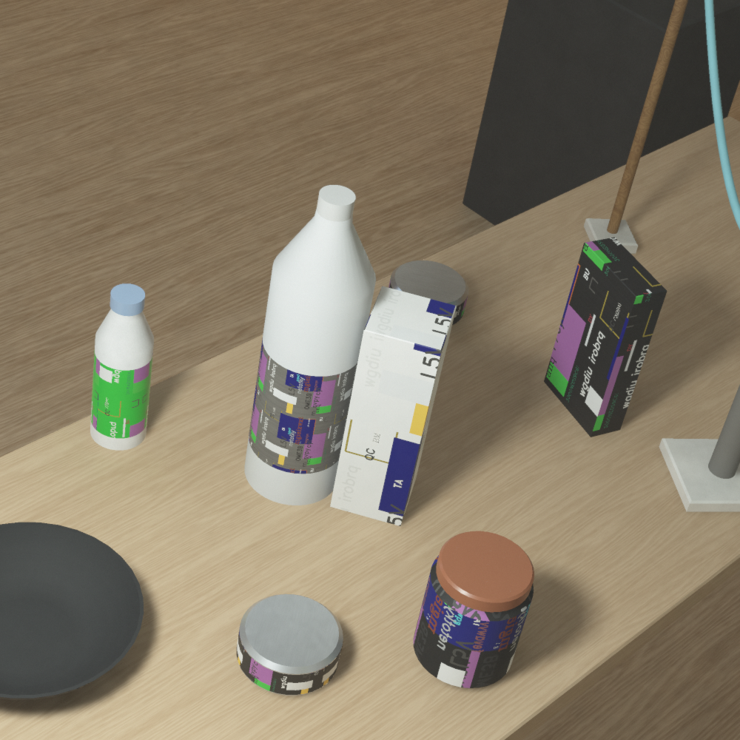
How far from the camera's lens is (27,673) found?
1.256 m

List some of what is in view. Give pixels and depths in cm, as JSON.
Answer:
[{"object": "box", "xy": [604, 335], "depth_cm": 153.6}, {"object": "bottle", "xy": [122, 371], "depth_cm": 141.3}]

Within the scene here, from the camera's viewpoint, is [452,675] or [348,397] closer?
[452,675]

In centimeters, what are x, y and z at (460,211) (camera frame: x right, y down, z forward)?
(18.2, -31.9, 319.4)

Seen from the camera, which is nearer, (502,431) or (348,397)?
(348,397)

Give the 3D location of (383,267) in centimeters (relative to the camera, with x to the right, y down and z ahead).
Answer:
(2.6, -19.4, 300.3)

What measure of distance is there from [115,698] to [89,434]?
310 millimetres

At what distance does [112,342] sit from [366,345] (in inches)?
9.15

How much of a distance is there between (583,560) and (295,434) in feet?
0.959

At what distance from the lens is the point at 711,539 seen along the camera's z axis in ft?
4.932

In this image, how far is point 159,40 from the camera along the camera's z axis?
11.628 feet

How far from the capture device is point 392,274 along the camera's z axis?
66.87 inches

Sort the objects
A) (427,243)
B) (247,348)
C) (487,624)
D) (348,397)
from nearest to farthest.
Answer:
(487,624) < (348,397) < (247,348) < (427,243)

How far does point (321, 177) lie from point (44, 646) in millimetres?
2035

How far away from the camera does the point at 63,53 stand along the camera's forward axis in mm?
3434

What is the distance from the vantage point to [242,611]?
1344 millimetres

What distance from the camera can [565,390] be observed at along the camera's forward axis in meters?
1.614

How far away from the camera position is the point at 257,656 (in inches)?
49.86
